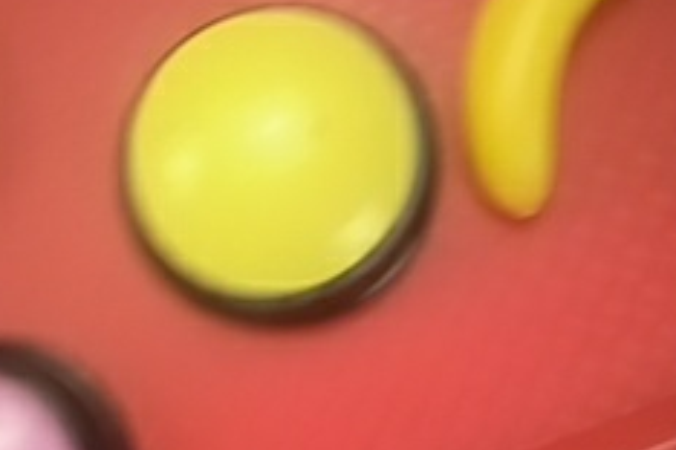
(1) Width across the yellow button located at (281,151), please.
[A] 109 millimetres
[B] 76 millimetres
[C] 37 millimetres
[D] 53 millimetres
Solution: B
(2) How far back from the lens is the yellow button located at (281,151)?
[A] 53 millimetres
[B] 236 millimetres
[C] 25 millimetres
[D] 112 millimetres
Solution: B
